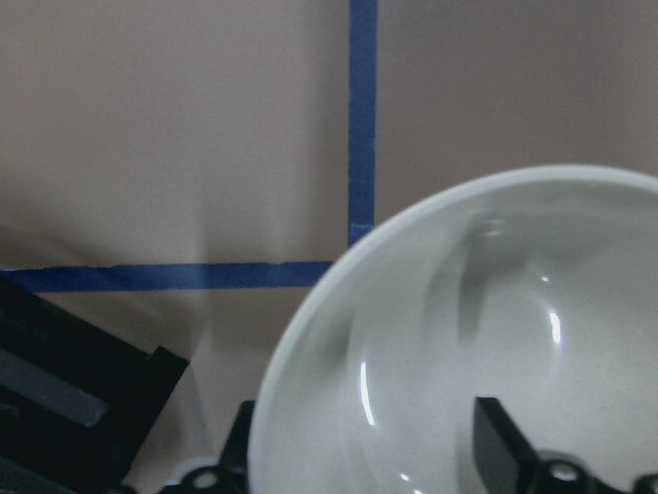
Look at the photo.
Question: What is the depth value of the spot at column 193, row 183?
A: 17.4 cm
B: 74.2 cm
C: 36.0 cm
Answer: A

Question: depth of the spot at column 503, row 452
A: 6.5 cm
B: 12.3 cm
Answer: B

Question: How far from the spot at column 34, row 306 is the spot at column 503, row 452?
A: 29.2 cm
B: 16.0 cm
Answer: B

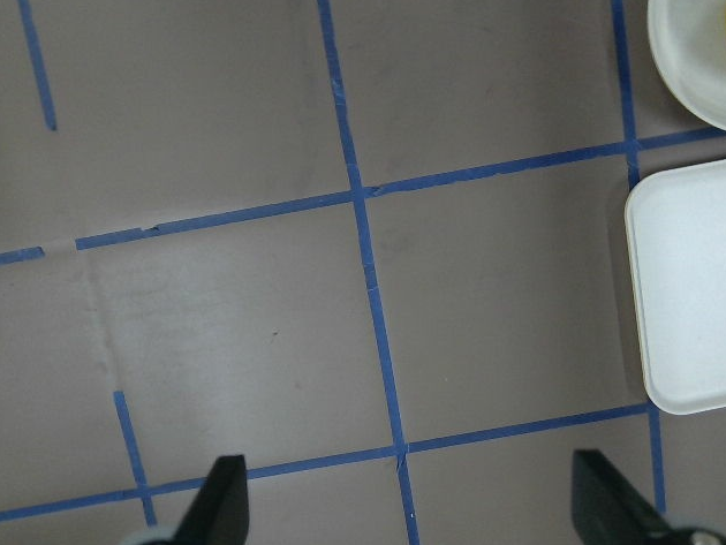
Question: What is the depth value of the spot at column 37, row 211?
A: 24.2 cm
B: 46.5 cm
Answer: B

Question: depth of the spot at column 387, row 352
A: 34.1 cm
B: 48.6 cm
Answer: B

Question: How far from the spot at column 2, row 24 is the spot at column 232, row 119?
A: 63.7 cm
B: 35.9 cm
C: 11.4 cm
D: 20.3 cm
Answer: D

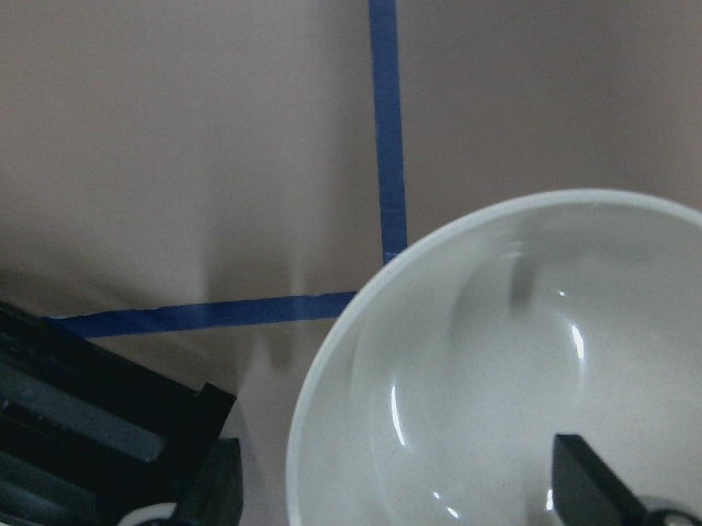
Question: What is the depth value of the spot at column 19, row 201?
A: 29.0 cm
B: 18.8 cm
Answer: B

Question: depth of the spot at column 327, row 285
A: 27.6 cm
B: 19.7 cm
Answer: B

Question: How far from the spot at column 289, row 103 is the spot at column 210, row 278?
A: 7.2 cm
B: 4.6 cm
Answer: A

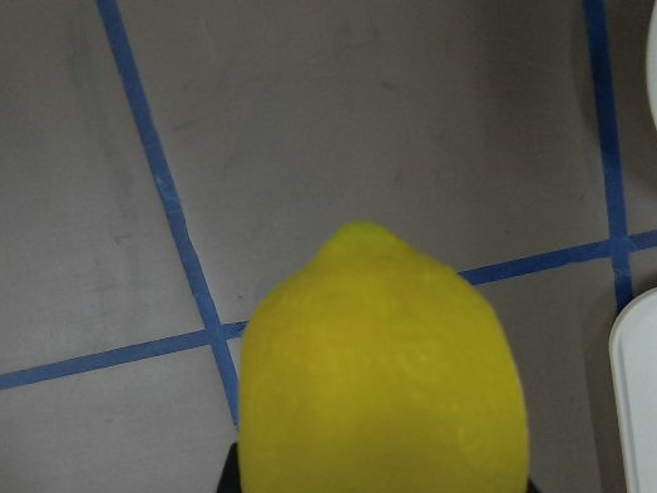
Question: What is the depth value of the spot at column 546, row 452?
A: 59.9 cm
B: 36.4 cm
Answer: B

Question: depth of the spot at column 271, row 359
A: 31.9 cm
B: 12.1 cm
C: 19.6 cm
D: 51.9 cm
Answer: B

Question: How far from the spot at column 546, row 452 is the spot at column 651, row 196?
A: 59.4 cm
B: 16.8 cm
C: 8.9 cm
D: 31.6 cm
Answer: B

